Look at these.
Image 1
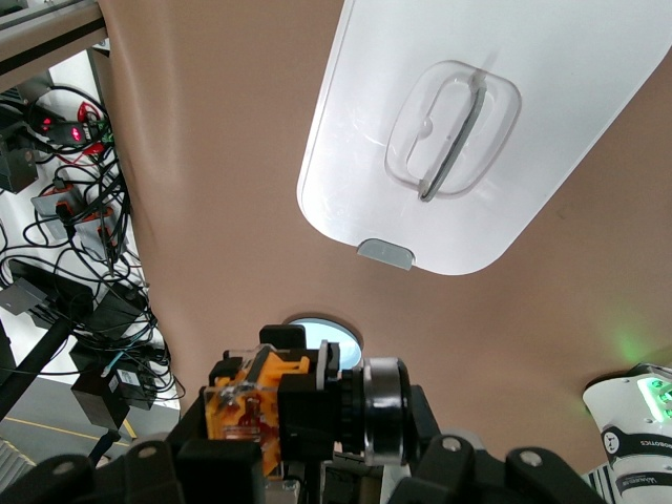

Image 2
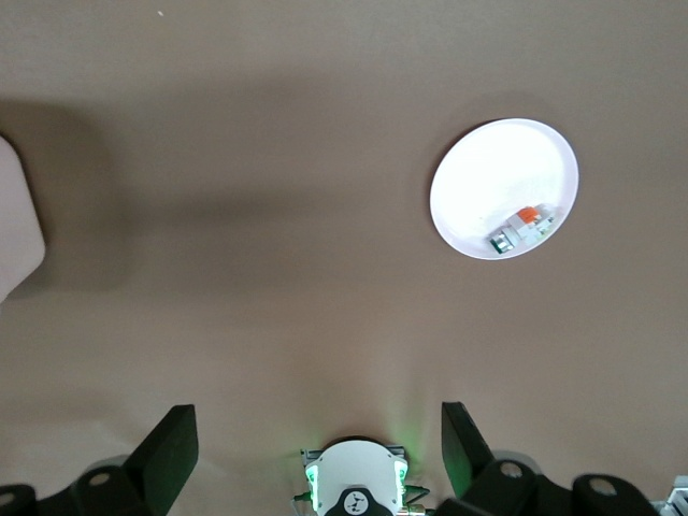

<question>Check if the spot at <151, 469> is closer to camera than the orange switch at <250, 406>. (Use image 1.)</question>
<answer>yep</answer>
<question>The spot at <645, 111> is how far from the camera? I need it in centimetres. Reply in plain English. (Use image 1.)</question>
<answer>I'd say 46.4 centimeters.</answer>
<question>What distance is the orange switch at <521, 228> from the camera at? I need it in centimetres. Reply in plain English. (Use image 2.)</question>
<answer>I'd say 52.6 centimeters.</answer>
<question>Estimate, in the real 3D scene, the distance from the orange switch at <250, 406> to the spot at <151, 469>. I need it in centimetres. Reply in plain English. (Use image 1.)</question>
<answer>3.2 centimeters or so.</answer>
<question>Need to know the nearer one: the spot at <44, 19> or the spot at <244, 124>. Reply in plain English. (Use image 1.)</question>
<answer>I'd say the spot at <44, 19>.</answer>
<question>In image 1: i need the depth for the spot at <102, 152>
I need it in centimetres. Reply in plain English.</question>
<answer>63.0 centimeters or so.</answer>
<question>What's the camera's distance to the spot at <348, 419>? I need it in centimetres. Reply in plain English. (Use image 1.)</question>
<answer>Depth: 12.8 centimeters.</answer>
